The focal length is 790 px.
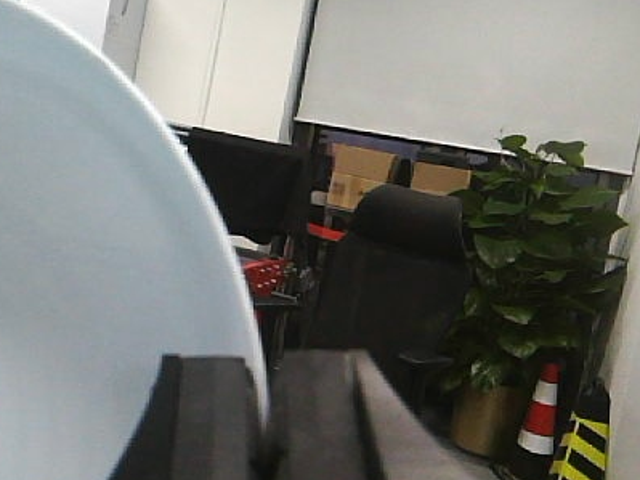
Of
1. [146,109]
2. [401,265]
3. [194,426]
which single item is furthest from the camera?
[401,265]

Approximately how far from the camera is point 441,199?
2130mm

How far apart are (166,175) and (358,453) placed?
0.210 feet

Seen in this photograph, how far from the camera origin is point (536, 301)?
278.0 centimetres

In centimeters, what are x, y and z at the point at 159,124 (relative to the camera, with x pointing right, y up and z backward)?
(-2.9, 2.1, -14.1)

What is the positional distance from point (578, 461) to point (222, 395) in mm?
2414

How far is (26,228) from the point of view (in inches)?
6.09

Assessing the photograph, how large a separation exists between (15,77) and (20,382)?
6.0cm

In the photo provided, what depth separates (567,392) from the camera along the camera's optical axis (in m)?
2.789

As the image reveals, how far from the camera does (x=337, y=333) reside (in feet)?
7.113

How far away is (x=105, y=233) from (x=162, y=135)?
25 millimetres

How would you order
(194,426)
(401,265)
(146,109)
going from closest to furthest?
(194,426) → (146,109) → (401,265)

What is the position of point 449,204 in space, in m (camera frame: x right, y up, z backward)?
(0.336, 0.093, -2.103)

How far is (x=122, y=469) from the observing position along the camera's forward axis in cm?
8.9

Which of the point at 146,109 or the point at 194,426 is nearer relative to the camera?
the point at 194,426

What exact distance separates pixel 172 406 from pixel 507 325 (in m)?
2.751

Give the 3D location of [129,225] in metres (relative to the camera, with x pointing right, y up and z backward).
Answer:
(-0.035, 0.003, -0.146)

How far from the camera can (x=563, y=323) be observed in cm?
273.1

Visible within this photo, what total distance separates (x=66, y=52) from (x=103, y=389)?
6.4 centimetres

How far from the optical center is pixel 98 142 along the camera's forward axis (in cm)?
14.6

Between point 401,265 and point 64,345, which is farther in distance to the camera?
point 401,265

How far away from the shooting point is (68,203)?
0.151 metres
